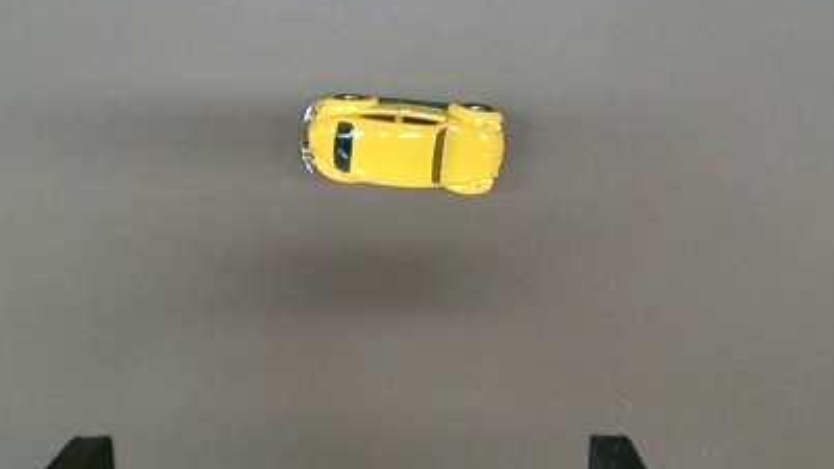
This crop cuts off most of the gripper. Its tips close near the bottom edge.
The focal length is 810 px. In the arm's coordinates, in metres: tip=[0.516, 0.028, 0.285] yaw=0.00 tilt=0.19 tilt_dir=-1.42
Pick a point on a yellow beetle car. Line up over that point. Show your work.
Yellow beetle car: pixel (359, 140)
Spot straight below the gripper: (369, 133)
Offset right in the picture ≈ -0.005 m
Offset up in the picture ≈ -0.004 m
Picture right, in the arm's axes = (cos(yaw), sin(yaw)) = (cos(0.00), sin(0.00)) = (1.000, 0.000)
Picture up, in the arm's axes = (-sin(yaw), cos(yaw)) = (0.000, 1.000)
Move = offset right × picture right + offset up × picture up = -0.005 × (1.000, 0.000) + (-0.004) × (0.000, 1.000) = (-0.005, -0.004) m
Target = tip + move = (0.516, 0.028) + (-0.005, -0.004) = (0.511, 0.024) m
Length of the move = √((-0.005)² + (-0.004)²) = 0.006 m
Lined up to begin with (within 0.02 m)? 0.006 < 0.02, so yes
